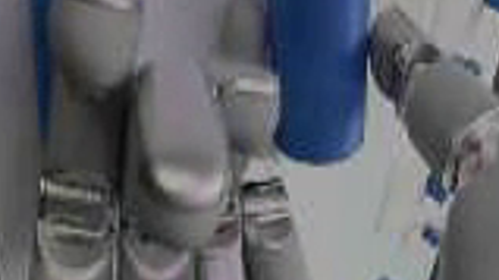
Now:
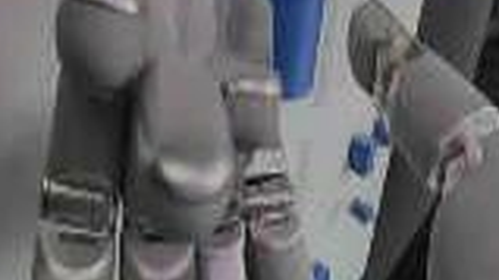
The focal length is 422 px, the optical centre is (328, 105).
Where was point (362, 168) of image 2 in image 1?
[439, 196]
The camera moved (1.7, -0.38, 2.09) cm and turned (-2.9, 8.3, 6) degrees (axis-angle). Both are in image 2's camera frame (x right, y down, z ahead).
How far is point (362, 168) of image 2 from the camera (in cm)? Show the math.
In image 1: (439, 196)
Lens distortion: too large to triangulate
Estimated depth ≈ 29.0 cm
